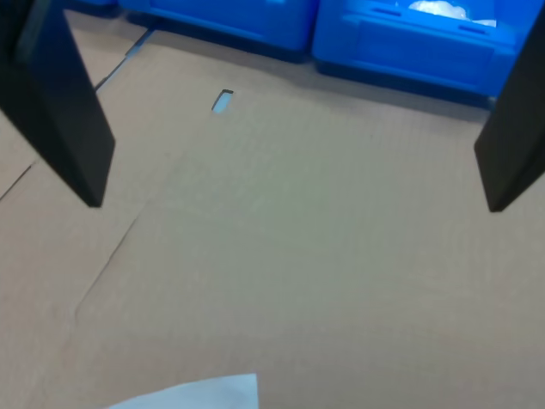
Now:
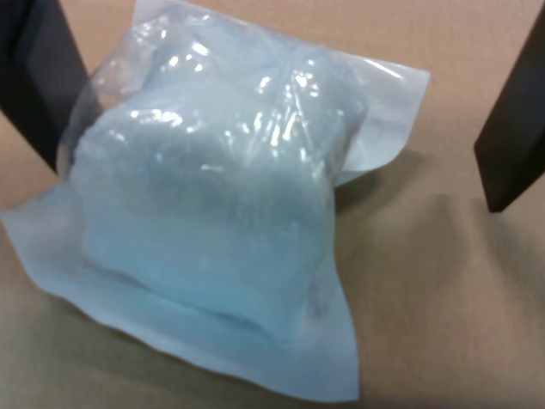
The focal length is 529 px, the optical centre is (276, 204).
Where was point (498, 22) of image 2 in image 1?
[389, 368]
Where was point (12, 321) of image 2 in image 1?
out of view
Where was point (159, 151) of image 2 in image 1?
out of view
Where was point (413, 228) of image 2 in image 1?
out of view
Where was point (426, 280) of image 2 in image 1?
out of view
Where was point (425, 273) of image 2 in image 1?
out of view
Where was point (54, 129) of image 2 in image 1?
out of view
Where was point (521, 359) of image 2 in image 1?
out of view
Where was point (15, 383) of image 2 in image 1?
out of view
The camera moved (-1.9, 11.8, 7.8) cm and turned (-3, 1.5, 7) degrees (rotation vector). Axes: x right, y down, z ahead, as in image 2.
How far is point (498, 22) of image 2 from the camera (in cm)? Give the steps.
Same point in image 1: (389, 368)
Lens distortion: small
Without the rotation = (389, 368) rotated by (3, -1.5, -7) degrees = (390, 324)
Disparity in y = 324 − 22 = 302 px
Pixels from centre = 324 − 204 = 120 px
Depth = (focal length × move down − pixels from centre × move ahead) ÷ disparity = (529 × 11.8 − 120 × 7.8) ÷ 302 = (6242.2 − 936) ÷ 302 = 5306.2 ÷ 302 = 17.6 cm
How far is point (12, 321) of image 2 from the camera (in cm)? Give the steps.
Same point in image 1: out of view, so can't triangulate
Depth ≈ 10.2 cm
